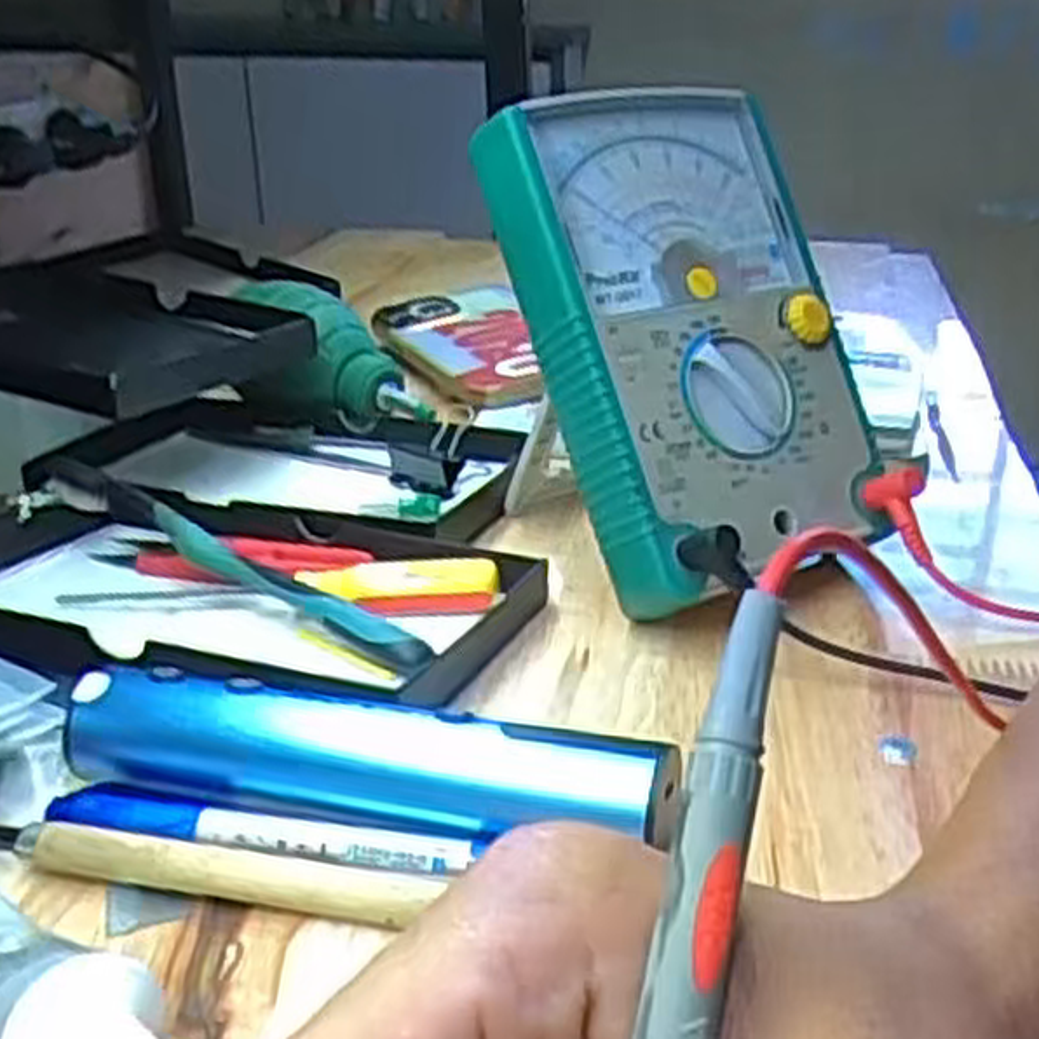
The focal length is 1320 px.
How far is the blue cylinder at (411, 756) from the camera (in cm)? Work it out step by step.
Edges: (66, 715), (674, 807)
Actual size ≈ 15.1 cm
Size in the image = sqrt((674 - 66)^2 + (807 - 715)^2) = 615 px
Depth = focal length * actual size / size in the image = 1320 * 15.1 / 615 = 32.4 cm
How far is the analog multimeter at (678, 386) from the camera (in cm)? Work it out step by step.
Edges: (534, 97), (705, 601)
Actual size ≈ 17.7 cm
Size in the image = sqrt((705 - 534)^2 + (601 - 97)^2) = 532 px
Depth = focal length * actual size / size in the image = 1320 * 17.7 / 532 = 43.9 cm
